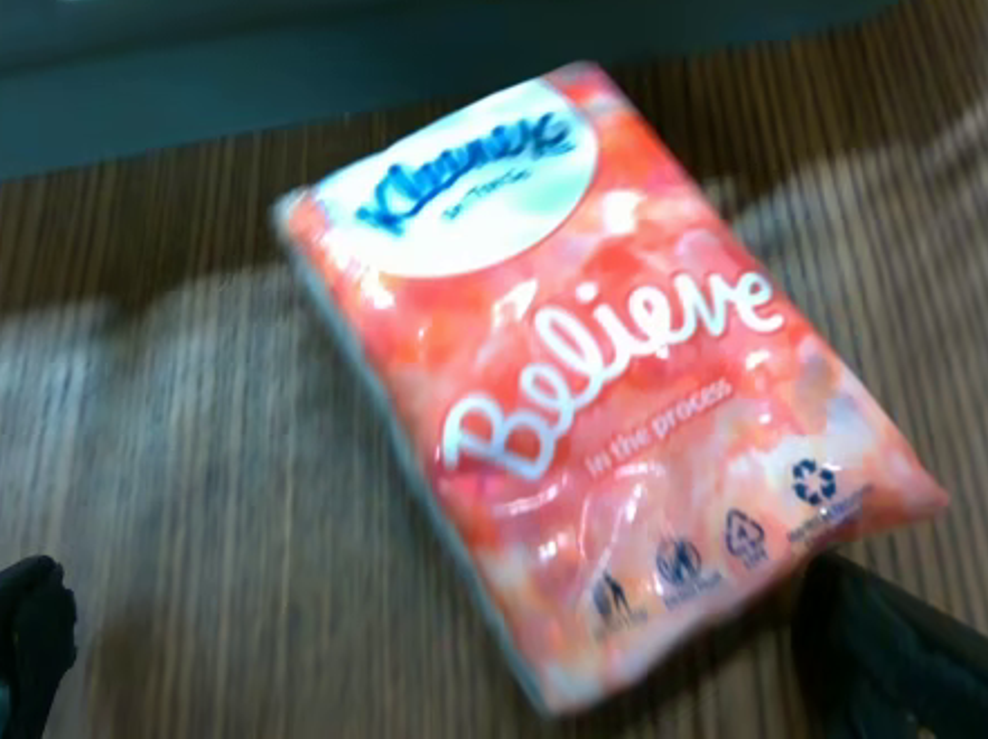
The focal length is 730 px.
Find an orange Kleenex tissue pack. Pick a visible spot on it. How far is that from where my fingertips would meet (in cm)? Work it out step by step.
Where the fingertips would meet: at (427, 595), depth: about 9.5 cm
Orange Kleenex tissue pack: at (601, 359), depth: about 8.4 cm
Ahead = object depth - fingertip depth = 8.4 - 9.5 = -1.1 cm
Right of the fingertips: about 2.0 cm
Down from the fingertips: about -3.1 cm
Distance = sqrt(ahead^2 + right^2 + down^2) = sqrt((-1.1)^2 + 2.0^2 + (-3.1)^2) = 3.8 cm
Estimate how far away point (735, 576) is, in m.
0.077
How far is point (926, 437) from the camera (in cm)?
11.1
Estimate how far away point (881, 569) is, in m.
0.104
